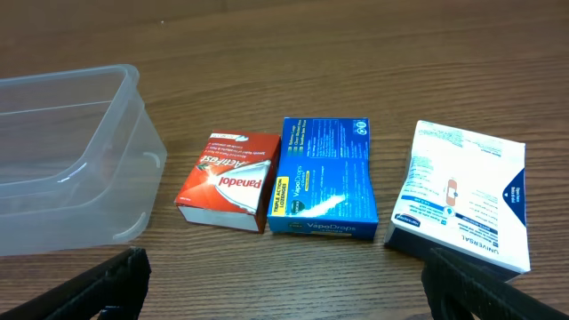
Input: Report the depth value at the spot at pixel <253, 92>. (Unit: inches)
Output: That's 14.5 inches.
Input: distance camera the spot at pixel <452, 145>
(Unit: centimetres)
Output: About 22.7 centimetres from the camera.
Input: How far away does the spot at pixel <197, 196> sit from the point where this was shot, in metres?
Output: Looks like 0.232 metres.
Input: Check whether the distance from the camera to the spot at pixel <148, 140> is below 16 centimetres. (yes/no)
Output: no
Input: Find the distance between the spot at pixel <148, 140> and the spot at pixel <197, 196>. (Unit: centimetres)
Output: Estimated: 8.0 centimetres.
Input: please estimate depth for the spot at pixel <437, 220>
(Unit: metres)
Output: Approximately 0.187 metres.
